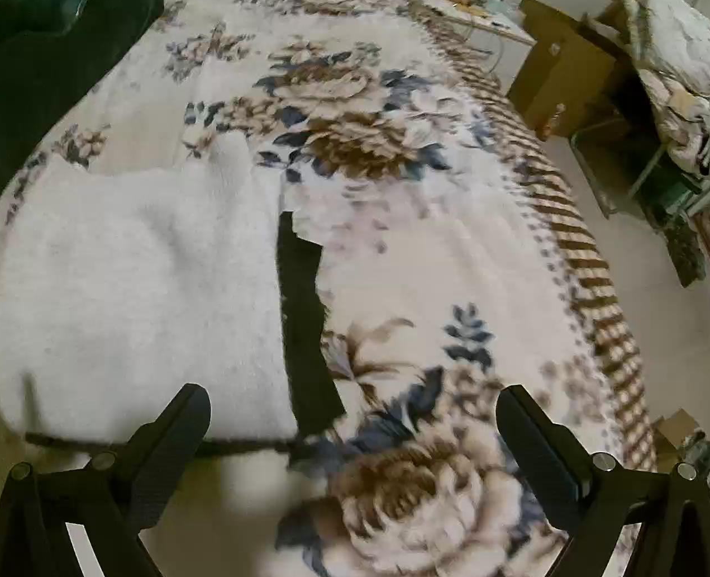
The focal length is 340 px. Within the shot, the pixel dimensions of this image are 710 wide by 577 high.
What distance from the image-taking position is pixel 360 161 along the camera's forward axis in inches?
14.31

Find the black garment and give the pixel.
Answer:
(304,322)

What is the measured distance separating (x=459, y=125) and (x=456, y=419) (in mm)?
386

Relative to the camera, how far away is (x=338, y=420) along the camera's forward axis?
0.792ft

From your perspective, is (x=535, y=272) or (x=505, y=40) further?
(x=505, y=40)

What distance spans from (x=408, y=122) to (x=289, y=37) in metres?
0.32

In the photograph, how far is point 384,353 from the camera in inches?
10.73

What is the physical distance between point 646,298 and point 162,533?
5.480 ft

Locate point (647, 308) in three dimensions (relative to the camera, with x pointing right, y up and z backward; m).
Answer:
(1.238, -0.089, -1.055)

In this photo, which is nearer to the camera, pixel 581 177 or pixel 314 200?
pixel 314 200

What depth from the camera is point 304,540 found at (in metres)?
0.20

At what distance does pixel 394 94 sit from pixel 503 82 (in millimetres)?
987

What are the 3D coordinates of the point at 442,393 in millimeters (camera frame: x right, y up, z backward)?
(71, -86, -264)

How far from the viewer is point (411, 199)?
0.35 meters

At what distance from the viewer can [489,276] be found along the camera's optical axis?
0.32m

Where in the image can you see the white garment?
(131,299)

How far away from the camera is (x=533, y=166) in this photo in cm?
42.6

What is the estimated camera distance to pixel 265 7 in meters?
0.57

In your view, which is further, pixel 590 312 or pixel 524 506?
pixel 590 312
